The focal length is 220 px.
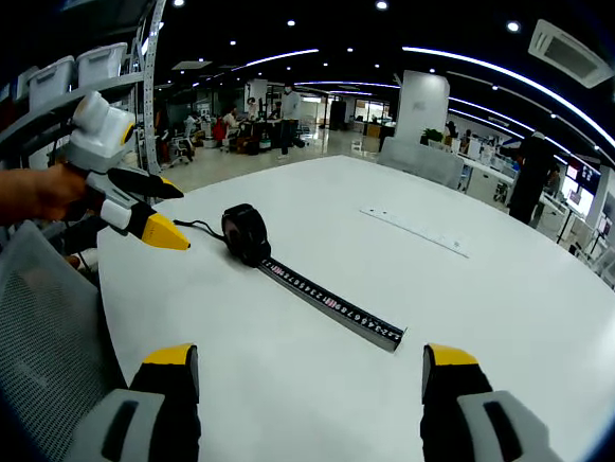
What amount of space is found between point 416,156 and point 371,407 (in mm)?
1097

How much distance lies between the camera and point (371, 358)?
0.214 metres

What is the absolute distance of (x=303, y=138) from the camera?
503.8 cm

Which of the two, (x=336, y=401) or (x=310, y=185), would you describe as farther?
(x=310, y=185)

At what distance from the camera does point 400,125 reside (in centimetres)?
456.8

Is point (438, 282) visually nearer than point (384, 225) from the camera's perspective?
Yes

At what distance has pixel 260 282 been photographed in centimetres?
31.8

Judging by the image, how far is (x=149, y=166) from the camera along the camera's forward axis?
828 millimetres

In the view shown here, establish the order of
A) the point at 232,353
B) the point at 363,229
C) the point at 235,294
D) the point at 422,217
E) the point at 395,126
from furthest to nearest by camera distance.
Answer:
the point at 395,126
the point at 422,217
the point at 363,229
the point at 235,294
the point at 232,353

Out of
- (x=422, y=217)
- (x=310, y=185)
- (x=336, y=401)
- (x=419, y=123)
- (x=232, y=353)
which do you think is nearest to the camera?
(x=336, y=401)

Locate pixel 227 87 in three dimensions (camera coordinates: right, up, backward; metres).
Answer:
(-2.284, 4.087, -5.090)

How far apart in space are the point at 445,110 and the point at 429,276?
544.6 cm

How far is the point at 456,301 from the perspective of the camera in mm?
288

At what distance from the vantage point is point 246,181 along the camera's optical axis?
0.717m

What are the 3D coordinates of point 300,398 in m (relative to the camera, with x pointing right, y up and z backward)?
(-0.008, -0.162, -0.172)

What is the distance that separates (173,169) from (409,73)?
18.350 feet

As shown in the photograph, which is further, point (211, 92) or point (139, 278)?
point (211, 92)

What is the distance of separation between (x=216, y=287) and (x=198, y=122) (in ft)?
18.999

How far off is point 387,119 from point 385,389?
602.4 centimetres

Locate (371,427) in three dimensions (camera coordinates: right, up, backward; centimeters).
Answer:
(5.8, -18.3, -14.2)

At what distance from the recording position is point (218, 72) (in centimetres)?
472.5

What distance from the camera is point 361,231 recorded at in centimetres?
46.5

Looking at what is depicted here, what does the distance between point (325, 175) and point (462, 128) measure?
594.4 cm
